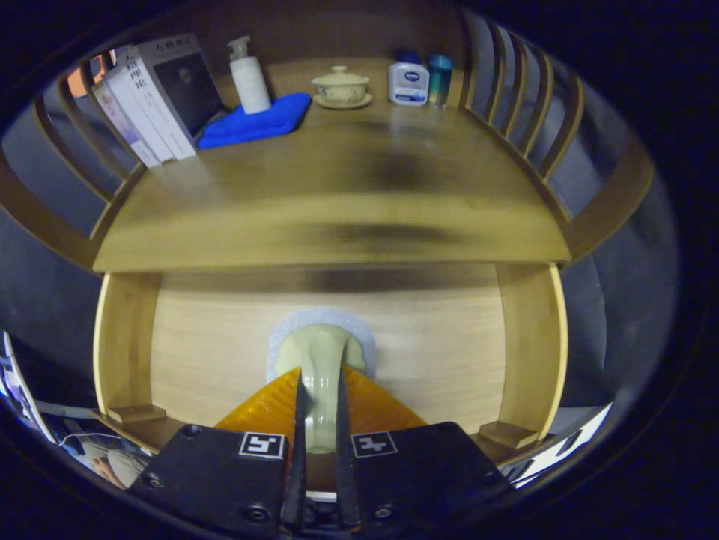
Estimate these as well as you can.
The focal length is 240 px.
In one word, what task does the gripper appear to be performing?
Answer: Grasping
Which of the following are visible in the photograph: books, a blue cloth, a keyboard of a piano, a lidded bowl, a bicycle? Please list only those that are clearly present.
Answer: Books, blue cloth, lidded bowl
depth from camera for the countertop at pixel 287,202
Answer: roughly 190 mm
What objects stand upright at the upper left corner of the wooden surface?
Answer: Books
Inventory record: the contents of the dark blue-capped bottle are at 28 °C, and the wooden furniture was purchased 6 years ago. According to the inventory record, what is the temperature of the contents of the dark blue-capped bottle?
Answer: The contents of the bottle are at 28 °C.
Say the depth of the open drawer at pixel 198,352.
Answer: roughly 230 mm
